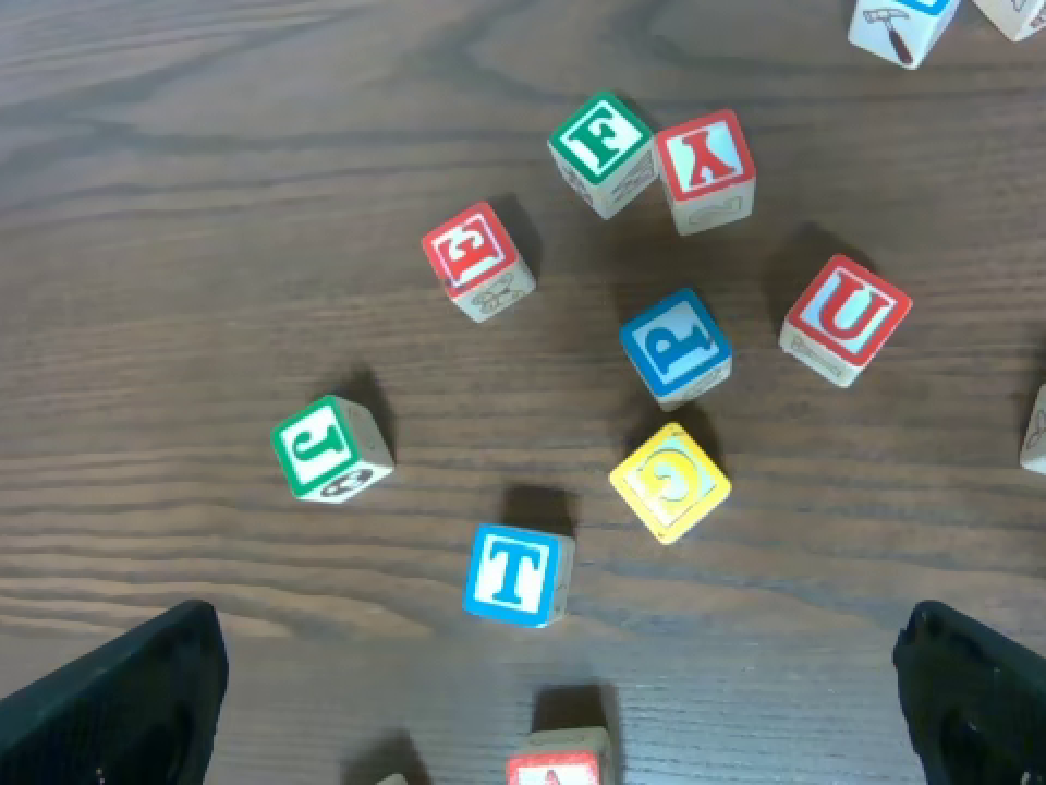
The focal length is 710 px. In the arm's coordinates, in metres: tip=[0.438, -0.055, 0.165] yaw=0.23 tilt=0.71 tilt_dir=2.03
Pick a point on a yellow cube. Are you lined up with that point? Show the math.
Yellow cube: pixel (672, 482)
Going straight down, the gripper lands at: (642, 593)
Error right in the image ≈ 0.013 m
Error up in the image ≈ 0.036 m
Image right, in the arm's axes = (cos(yaw), sin(yaw)) = (cos(0.23), sin(0.23)) = (0.974, 0.228)
Image up, in the arm's axes = (-sin(yaw), cos(yaw)) = (-0.228, 0.974)
Move = error right × image right + error up × image up = 0.013 × (0.974, 0.228) + 0.036 × (-0.228, 0.974) = (0.004, 0.038) m
New position = tip + move = (0.438, -0.055) + (0.004, 0.038) = (0.442, -0.017) m
Length of the move = √(0.004² + 0.038²) = 0.038 m
Lined up (within 0.02 m)? 0.038 ≥ 0.02, so no
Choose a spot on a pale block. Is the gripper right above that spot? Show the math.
Pale block: pixel (901, 42)
Going straight down, the gripper lands at: (642, 593)
Error right in the image ≈ 0.103 m
Error up in the image ≈ 0.201 m
Image right, in the arm's axes = (cos(yaw), sin(yaw)) = (cos(0.23), sin(0.23)) = (0.974, 0.228)
Image up, in the arm's axes = (-sin(yaw), cos(yaw)) = (-0.228, 0.974)
Move = error right × image right + error up × image up = 0.103 × (0.974, 0.228) + 0.201 × (-0.228, 0.974) = (0.054, 0.219) m
New position = tip + move = (0.438, -0.055) + (0.054, 0.219) = (0.492, 0.164) m
Length of the move = √(0.054² + 0.219²) = 0.226 m
Lined up (within 0.02 m)? 0.226 ≥ 0.02, so no
